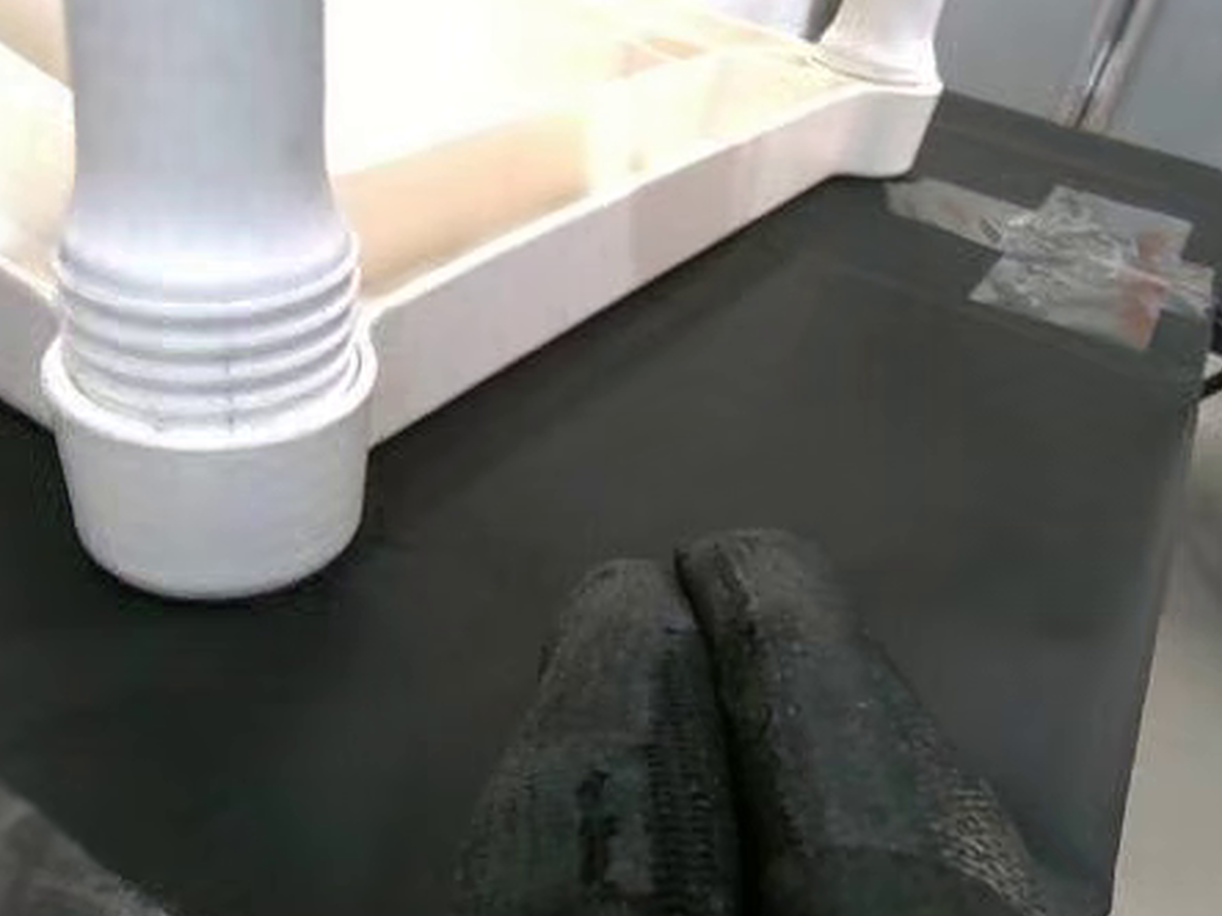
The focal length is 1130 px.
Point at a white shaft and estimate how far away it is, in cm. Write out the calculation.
Position in the image: (208, 357)
Edges: (73, 208), (335, 208)
Size in the image = 335 - 73 = 262 px
True size ≈ 3.8 cm
Depth = focal length * true size / size in the image = 1130 * 3.8 / 262 = 16.4 cm
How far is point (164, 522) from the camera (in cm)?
18.4
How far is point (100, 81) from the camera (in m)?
0.16
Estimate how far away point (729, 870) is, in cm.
6.2
